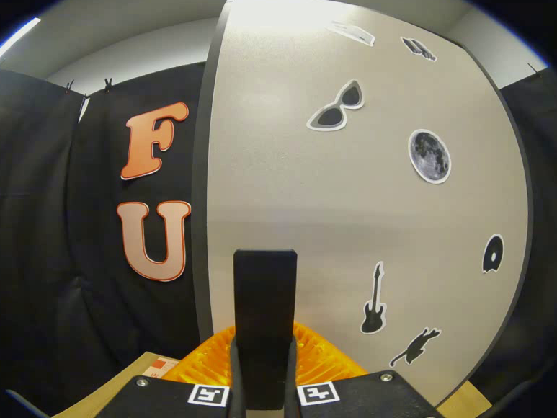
1. distance from camera to the dark door handle seen at (265, 303)?
A. 4.2 in B. 6.9 in C. 2.6 in
A. 4.2 in
2. What distance separates the spot at (207, 317) from the camera?
A. 12.1 in B. 8.1 in C. 18.1 in D. 5.4 in
D. 5.4 in
3. Depth estimate for the spot at (155, 126), please.
A. 80.2 in B. 48.1 in C. 17.3 in D. 28.9 in
D. 28.9 in
4. How far off is the spot at (114, 90) from whoever took this picture?
A. 21.5 in B. 47.5 in C. 32.0 in
C. 32.0 in
5. Which is further into the scene, the spot at (388, 286) or the spot at (91, 101)?
A. the spot at (388, 286) B. the spot at (91, 101)
B. the spot at (91, 101)
6. How far off is the spot at (308, 375) from whoever took this picture?
A. 2.9 in B. 5.6 in
A. 2.9 in
7. Where along the depth axis is the spot at (321, 300), counting from the camera?
A. 2.9 in B. 1.5 in C. 0.8 in D. 5.6 in
D. 5.6 in
